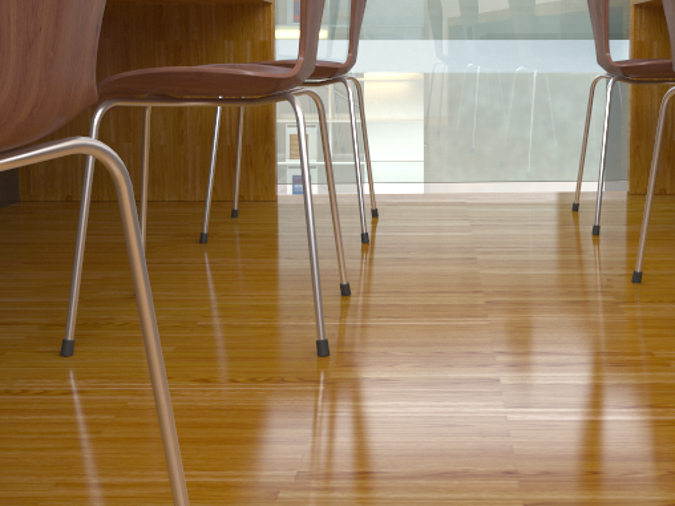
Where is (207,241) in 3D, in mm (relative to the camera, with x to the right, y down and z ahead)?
(-289, -28, 2685)

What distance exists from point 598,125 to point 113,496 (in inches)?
101

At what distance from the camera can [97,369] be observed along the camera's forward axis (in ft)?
5.34

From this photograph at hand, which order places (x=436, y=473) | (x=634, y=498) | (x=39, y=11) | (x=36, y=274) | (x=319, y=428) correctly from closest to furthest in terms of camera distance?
1. (x=39, y=11)
2. (x=634, y=498)
3. (x=436, y=473)
4. (x=319, y=428)
5. (x=36, y=274)

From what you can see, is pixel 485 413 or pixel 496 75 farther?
pixel 496 75

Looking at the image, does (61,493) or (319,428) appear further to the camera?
(319,428)

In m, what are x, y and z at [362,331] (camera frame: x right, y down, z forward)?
(0.04, 0.12, 1.81)

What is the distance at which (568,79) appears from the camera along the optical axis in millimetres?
3430

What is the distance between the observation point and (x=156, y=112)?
11.0 ft

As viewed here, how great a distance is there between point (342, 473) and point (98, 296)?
99 centimetres

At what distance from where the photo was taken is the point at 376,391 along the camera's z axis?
150 cm

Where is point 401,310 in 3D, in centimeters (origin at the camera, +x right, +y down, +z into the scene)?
(11, 9, 195)

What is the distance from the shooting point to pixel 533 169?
348cm

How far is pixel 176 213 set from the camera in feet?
10.3

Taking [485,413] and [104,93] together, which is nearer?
[485,413]

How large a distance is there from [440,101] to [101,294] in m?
1.59

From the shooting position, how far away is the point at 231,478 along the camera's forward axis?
1209 millimetres

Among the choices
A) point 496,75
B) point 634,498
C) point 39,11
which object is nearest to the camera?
point 39,11

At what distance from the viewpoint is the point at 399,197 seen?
135 inches

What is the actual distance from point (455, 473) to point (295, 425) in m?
0.24

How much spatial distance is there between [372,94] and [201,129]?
51cm

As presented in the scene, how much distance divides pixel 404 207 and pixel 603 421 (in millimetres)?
1876

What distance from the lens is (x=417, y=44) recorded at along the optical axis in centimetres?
342
